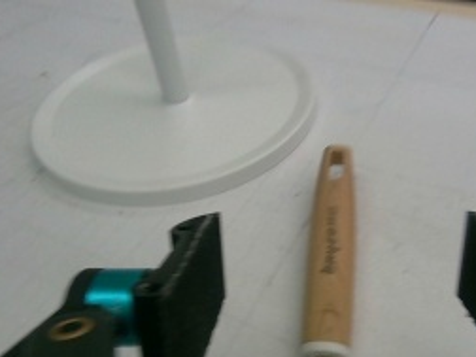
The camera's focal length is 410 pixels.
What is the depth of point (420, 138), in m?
0.281
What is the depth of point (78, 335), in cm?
6.2
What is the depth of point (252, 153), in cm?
25.9
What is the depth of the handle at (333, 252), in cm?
20.0
